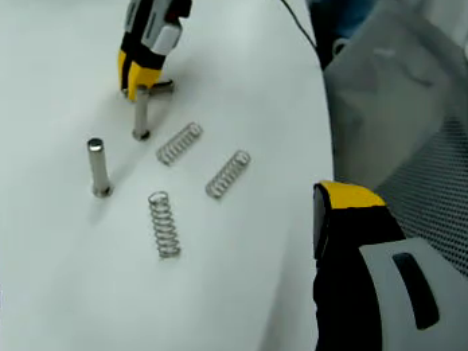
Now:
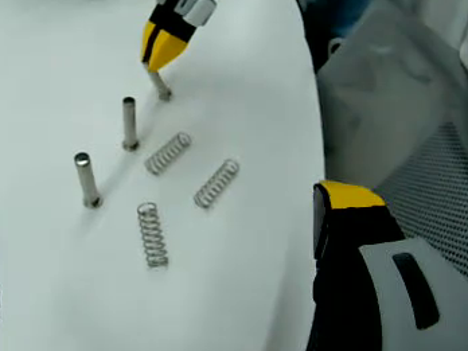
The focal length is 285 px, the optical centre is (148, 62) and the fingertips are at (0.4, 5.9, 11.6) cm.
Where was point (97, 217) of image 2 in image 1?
[107, 206]
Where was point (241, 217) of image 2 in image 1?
[248, 210]
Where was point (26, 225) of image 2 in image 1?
[32, 215]
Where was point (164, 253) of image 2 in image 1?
[176, 244]
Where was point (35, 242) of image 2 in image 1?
[42, 233]
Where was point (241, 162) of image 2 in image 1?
[252, 154]
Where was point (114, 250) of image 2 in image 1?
[124, 241]
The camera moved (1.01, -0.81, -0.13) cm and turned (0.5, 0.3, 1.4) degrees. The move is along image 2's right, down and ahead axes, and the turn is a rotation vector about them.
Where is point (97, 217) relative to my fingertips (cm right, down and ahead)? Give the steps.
Match in image 1: (107, 206)
Lens distortion: too large to triangulate
Estimated depth ≈ 20.7 cm
Right of the camera ≈ -4.2 cm
Down from the camera ≈ 12.7 cm
Offset = (right, down, depth) - fingertips = (-4.2, 12.7, 20.7) - (0.4, 5.9, 11.6) = (-4.6, 6.8, 9.1) cm
Between the fingers? no
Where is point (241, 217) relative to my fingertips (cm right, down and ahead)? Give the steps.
Match in image 1: (248, 210)
Lens distortion: too large to triangulate
Estimated depth ≈ 20.5 cm
Right of the camera ≈ 7.8 cm
Down from the camera ≈ 13.0 cm
Offset = (right, down, depth) - fingertips = (7.8, 13.0, 20.5) - (0.4, 5.9, 11.6) = (7.4, 7.1, 8.9) cm
Between the fingers? no
